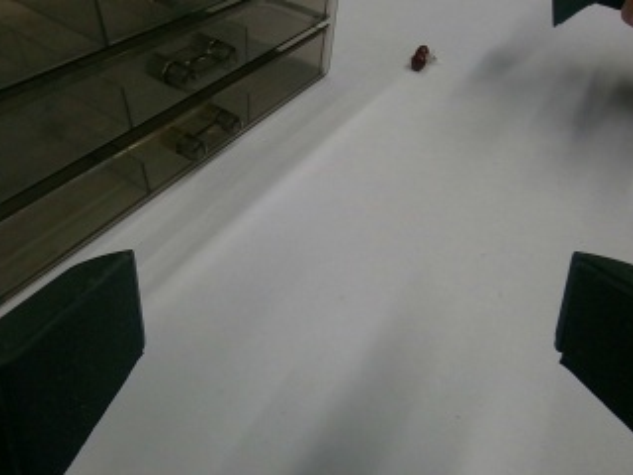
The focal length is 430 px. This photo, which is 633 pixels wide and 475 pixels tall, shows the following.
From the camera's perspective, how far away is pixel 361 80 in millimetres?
291

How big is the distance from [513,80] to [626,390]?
0.967 ft

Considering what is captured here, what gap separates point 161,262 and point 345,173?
0.103m

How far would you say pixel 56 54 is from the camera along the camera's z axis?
0.432 ft

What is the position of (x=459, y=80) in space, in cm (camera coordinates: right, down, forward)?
(10.2, -11.2, 30.5)

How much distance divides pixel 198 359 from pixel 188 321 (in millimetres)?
16

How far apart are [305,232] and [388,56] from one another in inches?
7.36

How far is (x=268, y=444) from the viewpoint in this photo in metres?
0.139

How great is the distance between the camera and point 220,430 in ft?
0.458

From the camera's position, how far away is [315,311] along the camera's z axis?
0.566 feet

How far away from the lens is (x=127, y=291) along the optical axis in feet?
0.264

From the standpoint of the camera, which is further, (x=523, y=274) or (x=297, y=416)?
(x=523, y=274)

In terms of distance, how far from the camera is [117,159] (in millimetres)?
170

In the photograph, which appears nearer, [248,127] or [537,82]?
[248,127]

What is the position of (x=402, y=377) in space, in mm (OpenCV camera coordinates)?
(32, 52, 159)

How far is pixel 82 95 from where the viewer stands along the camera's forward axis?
0.476 feet

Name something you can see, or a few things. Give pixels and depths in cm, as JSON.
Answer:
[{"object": "box", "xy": [91, 119], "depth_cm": 15.2}, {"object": "beads", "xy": [424, 56], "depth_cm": 30.4}]

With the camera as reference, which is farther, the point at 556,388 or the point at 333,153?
the point at 333,153
